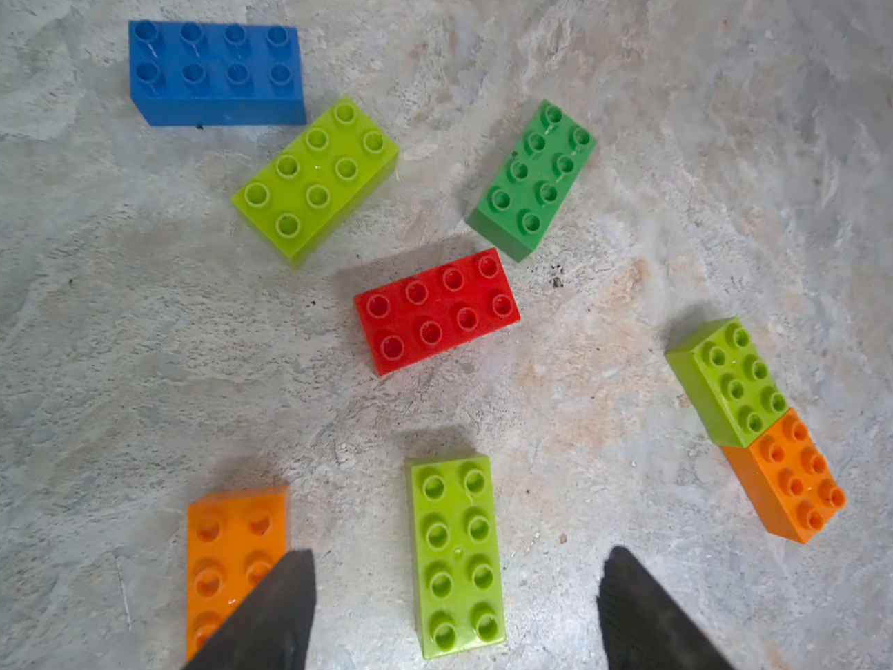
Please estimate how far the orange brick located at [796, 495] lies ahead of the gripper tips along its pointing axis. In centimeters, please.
8.1 cm forward.
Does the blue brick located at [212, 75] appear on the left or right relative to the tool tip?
My answer: left.
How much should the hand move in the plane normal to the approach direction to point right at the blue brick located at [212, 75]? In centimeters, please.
The in-plane displacement from the gripper axis to the blue brick located at [212, 75] amounts to 9.6 cm left and 8.0 cm up.
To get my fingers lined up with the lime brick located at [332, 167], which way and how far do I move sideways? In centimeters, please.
5.1 cm left, roughly.
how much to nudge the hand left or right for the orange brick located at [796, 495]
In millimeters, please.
Roughly 147 mm right for the orange brick located at [796, 495].
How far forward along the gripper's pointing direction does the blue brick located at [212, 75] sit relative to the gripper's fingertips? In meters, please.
Estimated 0.136 m.
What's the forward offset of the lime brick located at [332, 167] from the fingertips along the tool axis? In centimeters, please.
12.5 cm or so.
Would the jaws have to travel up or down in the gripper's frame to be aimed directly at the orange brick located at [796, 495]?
In gripper coordinates, the vertical direction toward the orange brick located at [796, 495] is down.
